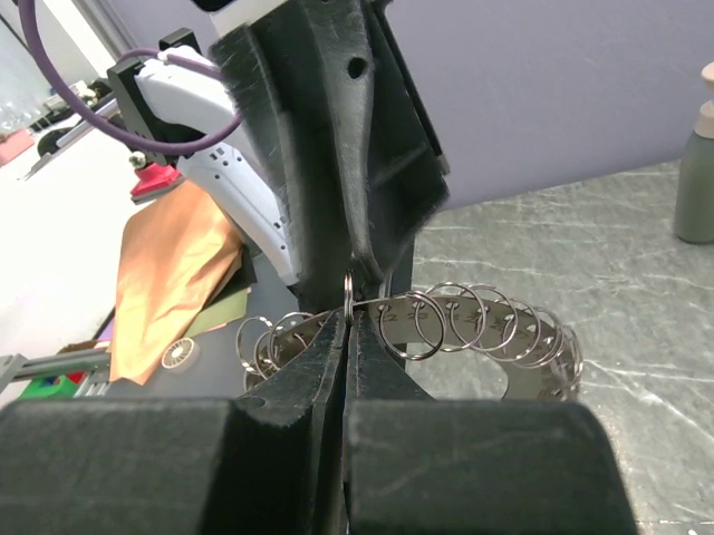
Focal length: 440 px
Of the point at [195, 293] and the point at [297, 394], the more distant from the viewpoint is the point at [195, 293].
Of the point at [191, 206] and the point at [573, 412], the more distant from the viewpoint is the point at [191, 206].
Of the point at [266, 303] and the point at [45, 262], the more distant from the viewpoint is the point at [45, 262].
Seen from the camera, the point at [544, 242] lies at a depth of 64.2 centimeters.
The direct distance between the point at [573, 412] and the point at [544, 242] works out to 65.8 centimeters.
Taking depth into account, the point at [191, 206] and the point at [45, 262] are 98.8 centimeters apart.
